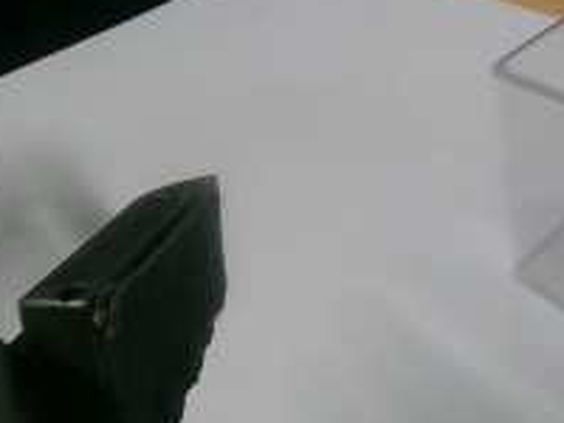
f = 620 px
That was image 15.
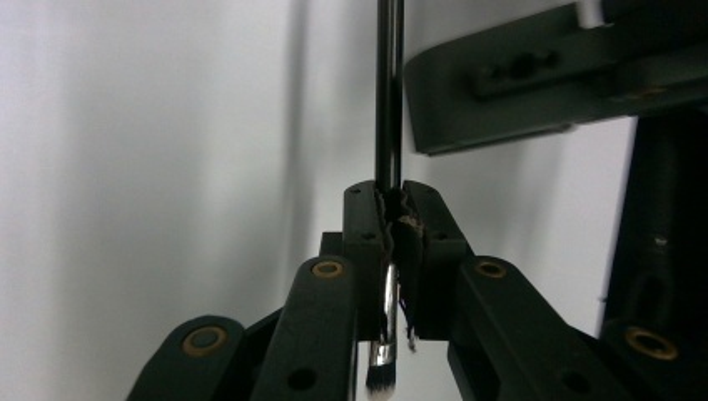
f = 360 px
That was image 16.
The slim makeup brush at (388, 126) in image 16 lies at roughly 3.6 in from the camera.
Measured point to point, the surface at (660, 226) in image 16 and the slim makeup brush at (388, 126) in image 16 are 8.0 in apart.
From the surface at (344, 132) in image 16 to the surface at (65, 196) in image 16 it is 4.8 in.
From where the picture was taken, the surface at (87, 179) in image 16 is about 5.9 in away.
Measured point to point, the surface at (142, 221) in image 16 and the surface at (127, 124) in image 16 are 1.6 in apart.
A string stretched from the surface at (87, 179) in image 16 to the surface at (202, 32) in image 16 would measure 3.1 in.
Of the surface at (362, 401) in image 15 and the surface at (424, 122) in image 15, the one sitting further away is the surface at (424, 122) in image 15.
